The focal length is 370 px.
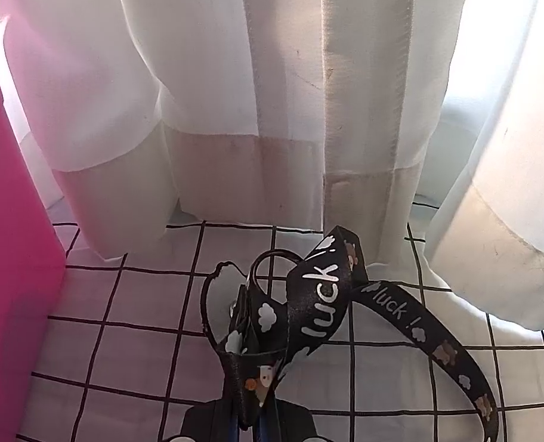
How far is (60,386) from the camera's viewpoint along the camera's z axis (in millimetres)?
160

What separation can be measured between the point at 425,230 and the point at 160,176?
0.18 metres

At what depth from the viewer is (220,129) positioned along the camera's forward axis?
0.22 meters

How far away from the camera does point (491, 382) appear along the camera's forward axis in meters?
0.17

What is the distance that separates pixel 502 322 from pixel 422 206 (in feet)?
0.31

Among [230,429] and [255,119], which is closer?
[230,429]

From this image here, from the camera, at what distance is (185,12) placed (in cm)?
17.3

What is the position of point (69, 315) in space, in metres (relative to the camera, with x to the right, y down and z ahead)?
(-0.124, 0.054, 0.193)

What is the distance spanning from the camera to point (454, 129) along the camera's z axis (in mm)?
187

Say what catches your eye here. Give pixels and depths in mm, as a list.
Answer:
- black lanyard strap (317, 305): 132 mm

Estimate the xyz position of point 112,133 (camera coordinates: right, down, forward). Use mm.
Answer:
(-95, -56, 204)

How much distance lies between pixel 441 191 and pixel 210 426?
0.20 meters

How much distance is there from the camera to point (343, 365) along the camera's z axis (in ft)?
0.57

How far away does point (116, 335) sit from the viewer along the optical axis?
0.605 feet

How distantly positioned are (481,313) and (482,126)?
113 millimetres

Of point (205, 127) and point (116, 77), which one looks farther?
point (205, 127)

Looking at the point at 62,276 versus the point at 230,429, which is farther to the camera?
the point at 62,276

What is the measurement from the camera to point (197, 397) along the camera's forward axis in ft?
0.53
